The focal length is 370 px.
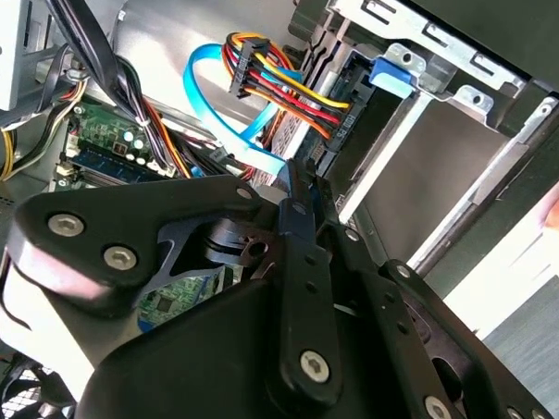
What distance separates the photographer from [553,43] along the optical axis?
0.128 m

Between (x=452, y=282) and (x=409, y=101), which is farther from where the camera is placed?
(x=452, y=282)

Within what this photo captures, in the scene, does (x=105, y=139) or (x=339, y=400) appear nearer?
(x=339, y=400)

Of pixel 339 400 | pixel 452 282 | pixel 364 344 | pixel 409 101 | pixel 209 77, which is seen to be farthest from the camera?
pixel 209 77

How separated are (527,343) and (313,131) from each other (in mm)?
2079

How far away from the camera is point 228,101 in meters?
0.307

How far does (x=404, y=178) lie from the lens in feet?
0.865

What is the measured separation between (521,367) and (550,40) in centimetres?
222.4

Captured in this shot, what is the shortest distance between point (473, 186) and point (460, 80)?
46mm

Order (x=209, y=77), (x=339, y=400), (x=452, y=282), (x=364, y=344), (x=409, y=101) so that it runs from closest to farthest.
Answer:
(x=339, y=400) → (x=364, y=344) → (x=409, y=101) → (x=452, y=282) → (x=209, y=77)

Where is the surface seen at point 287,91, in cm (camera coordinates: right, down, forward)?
(0.3, -4.9, 15.2)

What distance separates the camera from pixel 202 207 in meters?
0.097

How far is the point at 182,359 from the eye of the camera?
0.063m

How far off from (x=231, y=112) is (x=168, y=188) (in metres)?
0.228

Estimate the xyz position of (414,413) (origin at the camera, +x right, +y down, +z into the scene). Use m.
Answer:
(0.023, 0.035, 0.063)

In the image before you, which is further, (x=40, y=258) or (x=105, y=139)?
(x=105, y=139)

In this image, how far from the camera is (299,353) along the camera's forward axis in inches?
2.55

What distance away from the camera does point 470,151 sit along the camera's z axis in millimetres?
200

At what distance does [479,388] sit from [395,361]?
29mm

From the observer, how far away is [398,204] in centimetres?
25.9

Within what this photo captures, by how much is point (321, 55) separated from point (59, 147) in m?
0.241

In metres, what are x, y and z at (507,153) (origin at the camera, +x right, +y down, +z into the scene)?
(0.097, -0.024, 0.156)

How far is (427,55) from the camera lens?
0.146 metres
